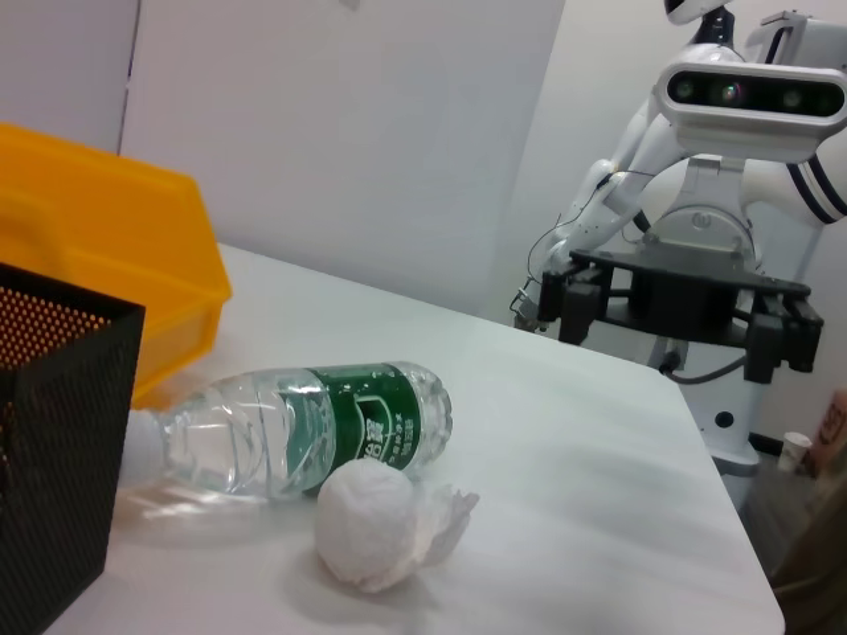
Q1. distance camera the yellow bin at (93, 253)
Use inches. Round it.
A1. 19 inches.

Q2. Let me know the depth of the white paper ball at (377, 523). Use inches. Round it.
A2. 13 inches.

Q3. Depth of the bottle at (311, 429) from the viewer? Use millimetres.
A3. 377 millimetres.

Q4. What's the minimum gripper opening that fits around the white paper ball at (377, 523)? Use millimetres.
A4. 62 millimetres.

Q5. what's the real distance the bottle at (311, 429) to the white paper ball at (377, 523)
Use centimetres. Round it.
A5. 7 centimetres.

